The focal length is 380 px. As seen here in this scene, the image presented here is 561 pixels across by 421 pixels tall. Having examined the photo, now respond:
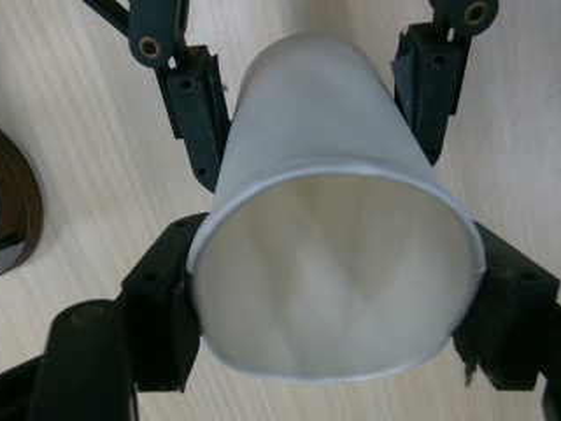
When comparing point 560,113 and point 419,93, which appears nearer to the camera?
point 419,93

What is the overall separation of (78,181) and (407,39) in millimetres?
201

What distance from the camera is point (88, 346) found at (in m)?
0.059

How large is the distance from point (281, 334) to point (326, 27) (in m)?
0.149

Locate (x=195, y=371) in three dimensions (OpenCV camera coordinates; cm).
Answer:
(-5.6, 10.5, 25.0)

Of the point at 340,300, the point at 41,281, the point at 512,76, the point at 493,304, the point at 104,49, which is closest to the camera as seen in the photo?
the point at 493,304

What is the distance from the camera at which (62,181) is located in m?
0.229

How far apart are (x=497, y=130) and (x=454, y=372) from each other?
137 millimetres

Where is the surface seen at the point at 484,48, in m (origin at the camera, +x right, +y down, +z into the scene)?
(0.093, -0.073, 0.169)

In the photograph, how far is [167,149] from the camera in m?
0.211

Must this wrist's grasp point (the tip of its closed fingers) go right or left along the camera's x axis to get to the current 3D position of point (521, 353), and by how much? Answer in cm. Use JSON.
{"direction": "right", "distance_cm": 3.1}

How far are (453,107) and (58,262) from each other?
0.245 meters

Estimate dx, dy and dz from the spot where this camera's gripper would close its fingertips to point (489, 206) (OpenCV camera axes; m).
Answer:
(0.093, -0.010, 0.074)

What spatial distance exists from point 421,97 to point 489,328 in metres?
0.058

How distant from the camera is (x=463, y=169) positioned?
185 millimetres

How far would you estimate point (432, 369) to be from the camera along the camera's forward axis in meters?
0.217

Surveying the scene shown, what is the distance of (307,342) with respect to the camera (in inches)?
3.41

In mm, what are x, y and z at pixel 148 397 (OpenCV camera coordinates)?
(-91, 129, 263)

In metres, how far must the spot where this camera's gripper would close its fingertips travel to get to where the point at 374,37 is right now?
0.113

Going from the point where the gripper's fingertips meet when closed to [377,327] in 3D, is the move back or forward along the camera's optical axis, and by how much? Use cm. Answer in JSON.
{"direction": "back", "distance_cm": 2.9}

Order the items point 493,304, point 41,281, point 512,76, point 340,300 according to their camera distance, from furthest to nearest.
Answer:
point 41,281
point 512,76
point 340,300
point 493,304

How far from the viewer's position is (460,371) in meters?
0.214

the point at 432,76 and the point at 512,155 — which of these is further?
the point at 512,155

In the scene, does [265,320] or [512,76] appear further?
[512,76]

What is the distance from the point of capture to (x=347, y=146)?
0.202 ft

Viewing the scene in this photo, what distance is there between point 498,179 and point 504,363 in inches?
5.51

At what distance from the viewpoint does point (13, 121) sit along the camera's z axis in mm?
224
